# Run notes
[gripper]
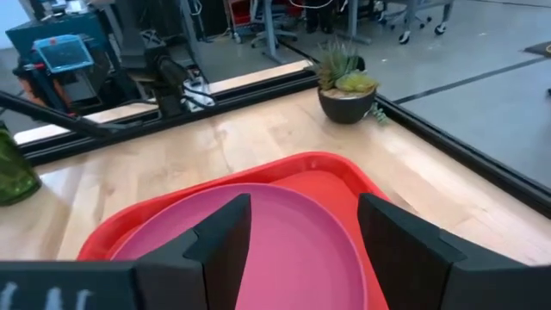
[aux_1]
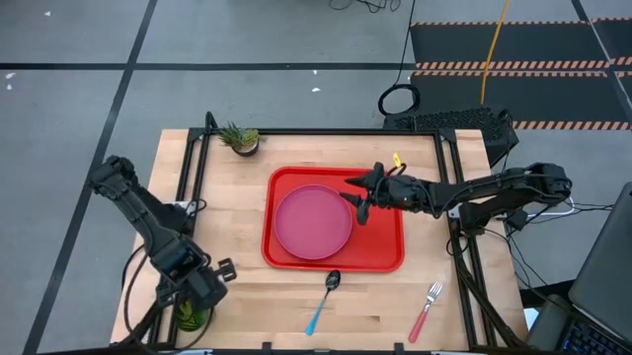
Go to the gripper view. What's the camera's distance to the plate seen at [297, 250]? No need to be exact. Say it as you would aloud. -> thirty centimetres
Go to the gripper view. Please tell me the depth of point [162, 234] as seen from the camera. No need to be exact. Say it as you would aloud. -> thirty-two centimetres
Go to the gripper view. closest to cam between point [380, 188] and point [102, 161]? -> point [380, 188]
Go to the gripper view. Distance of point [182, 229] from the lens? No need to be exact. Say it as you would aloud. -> thirty-three centimetres
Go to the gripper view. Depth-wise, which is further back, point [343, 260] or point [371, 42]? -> point [371, 42]
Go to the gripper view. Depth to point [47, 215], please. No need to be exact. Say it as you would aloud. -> forty centimetres
